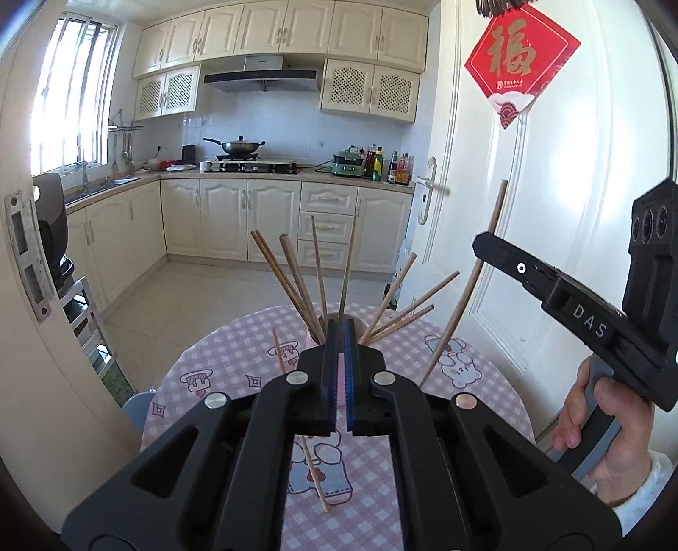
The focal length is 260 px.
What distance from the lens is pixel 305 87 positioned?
70.19 inches

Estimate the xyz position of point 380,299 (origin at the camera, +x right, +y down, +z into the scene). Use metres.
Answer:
(0.277, 0.271, 1.847)

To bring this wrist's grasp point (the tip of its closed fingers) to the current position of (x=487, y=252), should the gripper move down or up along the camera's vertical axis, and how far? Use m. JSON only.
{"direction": "up", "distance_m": 0.040}

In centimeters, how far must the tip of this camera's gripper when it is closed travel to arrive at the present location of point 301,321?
36.1

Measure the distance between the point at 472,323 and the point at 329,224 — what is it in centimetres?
143.3

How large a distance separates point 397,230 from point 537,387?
1.643m

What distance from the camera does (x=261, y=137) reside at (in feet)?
6.823

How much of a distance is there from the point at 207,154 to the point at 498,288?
248.4 centimetres

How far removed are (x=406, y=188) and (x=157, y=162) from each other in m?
2.299

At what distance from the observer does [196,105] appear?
5.531ft

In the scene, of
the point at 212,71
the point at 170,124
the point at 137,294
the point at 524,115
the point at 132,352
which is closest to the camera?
the point at 524,115

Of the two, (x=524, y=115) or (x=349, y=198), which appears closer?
(x=524, y=115)

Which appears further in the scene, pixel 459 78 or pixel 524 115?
pixel 459 78

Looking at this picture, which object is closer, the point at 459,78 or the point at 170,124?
the point at 459,78

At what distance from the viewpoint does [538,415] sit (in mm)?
342

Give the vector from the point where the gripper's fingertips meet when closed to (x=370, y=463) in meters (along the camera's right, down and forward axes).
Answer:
(0.034, 0.204, 0.109)

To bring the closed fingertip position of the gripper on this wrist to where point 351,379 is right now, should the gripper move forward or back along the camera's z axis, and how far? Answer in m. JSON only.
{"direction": "back", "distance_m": 0.050}

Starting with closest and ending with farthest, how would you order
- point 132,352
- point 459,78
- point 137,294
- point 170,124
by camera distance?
1. point 459,78
2. point 132,352
3. point 137,294
4. point 170,124

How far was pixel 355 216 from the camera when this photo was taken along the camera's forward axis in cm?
185.0

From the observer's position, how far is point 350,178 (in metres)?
1.854

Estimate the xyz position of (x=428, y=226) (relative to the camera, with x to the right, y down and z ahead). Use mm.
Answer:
(306, -121, 881)

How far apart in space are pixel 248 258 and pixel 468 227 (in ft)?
5.725

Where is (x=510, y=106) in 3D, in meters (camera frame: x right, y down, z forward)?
(0.399, -0.365, 0.440)

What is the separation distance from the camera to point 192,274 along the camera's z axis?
1.833 m

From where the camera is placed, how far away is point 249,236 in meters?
1.930

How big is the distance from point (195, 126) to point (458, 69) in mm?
2322

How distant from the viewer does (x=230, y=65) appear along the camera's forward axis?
1.586 metres
